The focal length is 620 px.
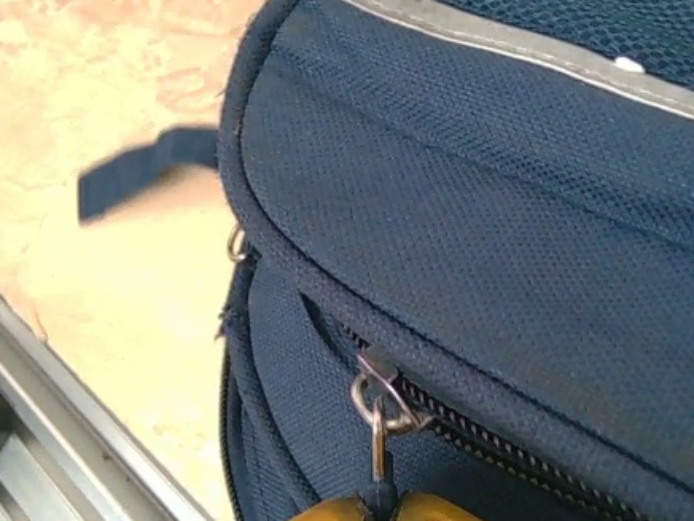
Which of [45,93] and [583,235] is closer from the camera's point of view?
[583,235]

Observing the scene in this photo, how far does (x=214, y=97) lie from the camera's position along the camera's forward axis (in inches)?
11.31

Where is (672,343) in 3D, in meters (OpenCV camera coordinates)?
(0.055, 0.014, 0.101)

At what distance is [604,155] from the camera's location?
112mm

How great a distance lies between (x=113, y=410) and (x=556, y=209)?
0.740 feet

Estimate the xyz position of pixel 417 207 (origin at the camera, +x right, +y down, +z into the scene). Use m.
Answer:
(0.014, -0.010, 0.123)

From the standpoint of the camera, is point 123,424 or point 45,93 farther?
point 45,93

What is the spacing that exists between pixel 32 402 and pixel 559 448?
0.28 m

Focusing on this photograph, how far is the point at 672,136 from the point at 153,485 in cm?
23.3

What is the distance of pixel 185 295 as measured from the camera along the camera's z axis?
10.61 inches

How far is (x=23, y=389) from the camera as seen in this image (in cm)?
30.4

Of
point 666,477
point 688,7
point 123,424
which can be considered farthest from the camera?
point 123,424

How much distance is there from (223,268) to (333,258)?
0.15 m

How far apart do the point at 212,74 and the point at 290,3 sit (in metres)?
0.16

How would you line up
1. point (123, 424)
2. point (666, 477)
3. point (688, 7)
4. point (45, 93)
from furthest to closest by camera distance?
1. point (45, 93)
2. point (123, 424)
3. point (688, 7)
4. point (666, 477)

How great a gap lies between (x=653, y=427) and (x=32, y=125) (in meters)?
0.34

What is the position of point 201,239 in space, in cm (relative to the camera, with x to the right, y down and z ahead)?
(-6.2, -0.8, 27.2)

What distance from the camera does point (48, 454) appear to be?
28.7cm

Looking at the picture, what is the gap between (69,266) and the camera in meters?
0.31

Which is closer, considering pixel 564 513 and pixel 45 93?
pixel 564 513

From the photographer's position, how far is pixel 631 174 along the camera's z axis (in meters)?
0.11

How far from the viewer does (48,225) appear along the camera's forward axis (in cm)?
32.0

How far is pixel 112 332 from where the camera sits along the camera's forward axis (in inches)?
11.26
